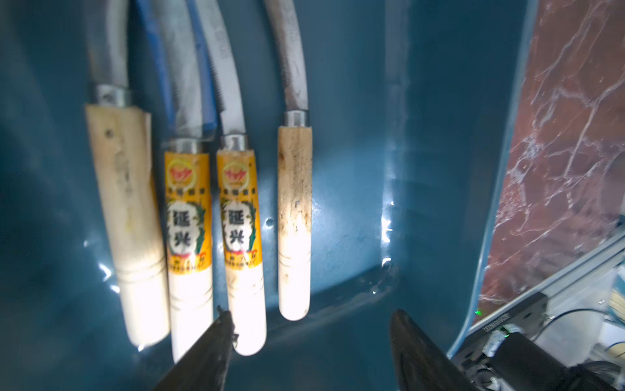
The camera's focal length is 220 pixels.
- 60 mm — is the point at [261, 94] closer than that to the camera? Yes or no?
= No
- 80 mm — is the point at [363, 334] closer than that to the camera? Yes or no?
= No
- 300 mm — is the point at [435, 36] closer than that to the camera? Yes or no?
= Yes
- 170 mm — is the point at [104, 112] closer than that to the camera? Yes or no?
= Yes
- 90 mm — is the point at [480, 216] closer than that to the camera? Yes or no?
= No
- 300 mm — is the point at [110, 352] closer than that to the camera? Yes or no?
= Yes
